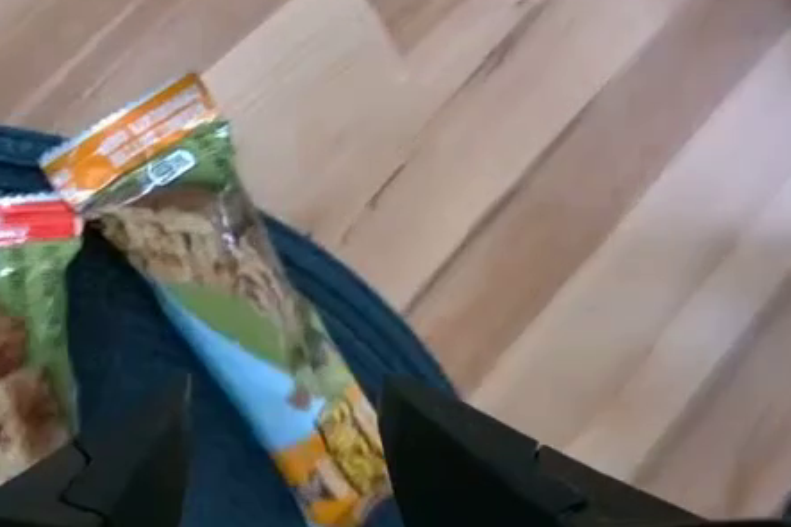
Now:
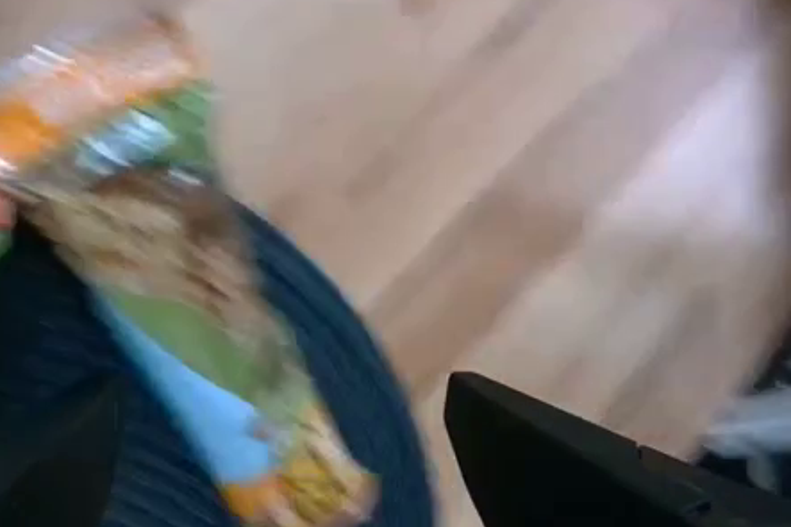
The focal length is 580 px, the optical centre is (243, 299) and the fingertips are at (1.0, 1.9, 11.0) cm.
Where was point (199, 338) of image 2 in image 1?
[241, 320]
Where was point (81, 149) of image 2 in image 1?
[137, 178]
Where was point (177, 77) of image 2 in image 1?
[205, 120]
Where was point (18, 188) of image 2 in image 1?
[94, 211]
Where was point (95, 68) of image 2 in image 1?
[145, 119]
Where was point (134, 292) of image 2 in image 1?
[185, 282]
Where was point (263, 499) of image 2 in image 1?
[315, 465]
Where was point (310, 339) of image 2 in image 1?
[346, 328]
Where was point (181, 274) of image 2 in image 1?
[222, 268]
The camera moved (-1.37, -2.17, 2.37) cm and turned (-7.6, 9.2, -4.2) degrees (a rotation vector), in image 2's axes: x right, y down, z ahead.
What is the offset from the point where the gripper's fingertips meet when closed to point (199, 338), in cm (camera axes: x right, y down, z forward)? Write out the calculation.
Same point in image 1: (241, 320)
Lens distortion: small
Corrected for the turn = (241, 320) rotated by (7.6, -9.2, 4.2) degrees = (148, 239)
Disparity in y = 239 − 338 = -99 px
Pixels from centre = 239 − 299 = -60 px
Depth = (focal length × move down − pixels from centre × move ahead) / disparity = (580 × (-2.17) − (-60) × 2.37) / (-99) = (-1258.6 − (-142.2)) / (-99) = -1116.4 / (-99) = 11.3 cm
Right of the camera = (x − centre x) × depth / focal length = (199 − 243) × 11.3 / 580 = -0.9 cm
Down from the camera = (y − centre y) × depth / focal length = (338 − 299) × 11.3 / 580 = 0.8 cm
From the fingertips = (right, down, depth) − fingertips = (-0.9, 0.8, 11.3) − (1.0, 1.9, 11.0) = (-1.9, -1.1, 0.3) cm
Between the fingers? maybe
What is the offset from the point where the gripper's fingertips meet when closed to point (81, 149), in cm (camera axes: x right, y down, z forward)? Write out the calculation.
Same point in image 1: (137, 178)
Lens distortion: small
Corrected for the turn = (137, 178) rotated by (7.6, -9.2, 4.2) degrees = (44, 76)
Disparity in y = 76 − 149 = -73 px
Pixels from centre = 76 − 299 = -223 px
Depth = (focal length × move down − pixels from centre × move ahead) / disparity = (580 × (-2.17) − (-223) × 2.37) / (-73) = (-1258.6 − (-528.51)) / (-73) = -730.09 / (-73) = 10.0 cm
Right of the camera = (x − centre x) × depth / focal length = (81 − 243) × 10.0 / 580 = -2.8 cm
Down from the camera = (y − centre y) × depth / focal length = (149 − 299) × 10.0 / 580 = -2.6 cm
From the fingertips = (right, down, depth) − fingertips = (-2.8, -2.6, 10.0) − (1.0, 1.9, 11.0) = (-3.8, -4.5, -1.0) cm
Between the fingers? no
